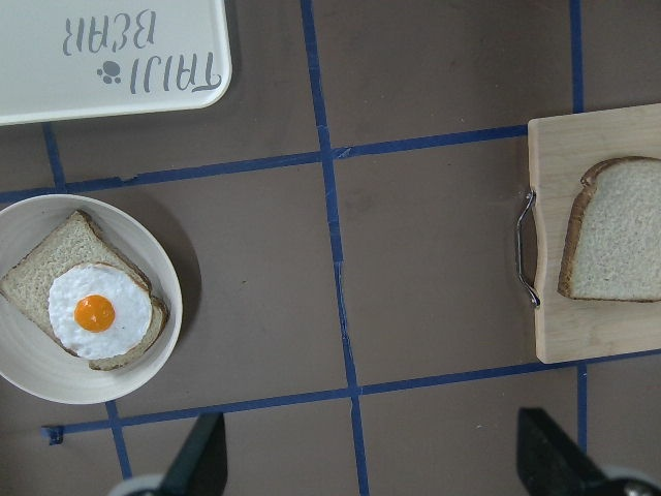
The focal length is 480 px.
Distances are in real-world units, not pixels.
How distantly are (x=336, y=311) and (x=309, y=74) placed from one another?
0.223 m

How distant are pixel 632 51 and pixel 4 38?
558 mm

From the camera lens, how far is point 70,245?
434 millimetres

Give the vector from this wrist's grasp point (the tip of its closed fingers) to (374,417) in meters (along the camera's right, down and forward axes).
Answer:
(0.031, 0.118, 0.336)

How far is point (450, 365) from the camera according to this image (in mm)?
488

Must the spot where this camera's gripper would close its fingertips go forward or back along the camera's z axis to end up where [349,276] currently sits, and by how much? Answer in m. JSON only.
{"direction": "forward", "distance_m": 0.306}

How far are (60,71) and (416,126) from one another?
0.319 m

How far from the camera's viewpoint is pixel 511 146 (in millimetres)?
448

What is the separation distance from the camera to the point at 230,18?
418 millimetres

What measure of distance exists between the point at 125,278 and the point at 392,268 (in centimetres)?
24.9

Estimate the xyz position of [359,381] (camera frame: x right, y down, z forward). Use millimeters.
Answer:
(28, 136, 487)

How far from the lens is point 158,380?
482 mm

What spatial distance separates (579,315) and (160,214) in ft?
1.360

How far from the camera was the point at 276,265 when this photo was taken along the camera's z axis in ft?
1.515

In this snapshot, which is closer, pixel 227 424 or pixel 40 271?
pixel 40 271

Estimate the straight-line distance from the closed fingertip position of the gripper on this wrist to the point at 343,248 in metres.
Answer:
0.306

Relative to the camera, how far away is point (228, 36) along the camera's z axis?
419 mm

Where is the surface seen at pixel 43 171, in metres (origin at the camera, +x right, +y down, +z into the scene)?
(-0.264, -0.071, 0.438)

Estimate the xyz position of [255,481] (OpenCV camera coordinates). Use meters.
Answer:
(-0.081, 0.245, 0.505)

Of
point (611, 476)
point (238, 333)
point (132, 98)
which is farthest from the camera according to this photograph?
point (611, 476)

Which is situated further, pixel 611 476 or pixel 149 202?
pixel 611 476

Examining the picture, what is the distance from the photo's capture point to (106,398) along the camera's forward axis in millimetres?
459

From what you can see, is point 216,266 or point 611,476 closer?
point 216,266

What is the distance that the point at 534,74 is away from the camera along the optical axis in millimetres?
436

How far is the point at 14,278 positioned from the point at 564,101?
0.532 metres

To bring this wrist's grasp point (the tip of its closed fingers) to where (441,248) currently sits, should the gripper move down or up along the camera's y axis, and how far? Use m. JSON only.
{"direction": "up", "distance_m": 0.057}

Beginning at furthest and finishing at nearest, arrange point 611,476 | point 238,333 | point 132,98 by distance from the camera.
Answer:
point 611,476, point 238,333, point 132,98
